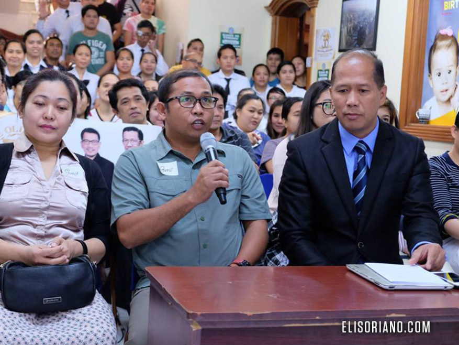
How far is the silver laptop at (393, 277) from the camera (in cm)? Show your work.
Edge pixels: (346, 266), (453, 286)
True size ≈ 31.0 cm
Apparent size = √((453 − 346)² + (286 − 266)²) = 109 px
Focal length ≈ 600 px
Distance from the camera = focal length × true size ÷ apparent size = 600 × 31.0 ÷ 109 = 170.6 cm
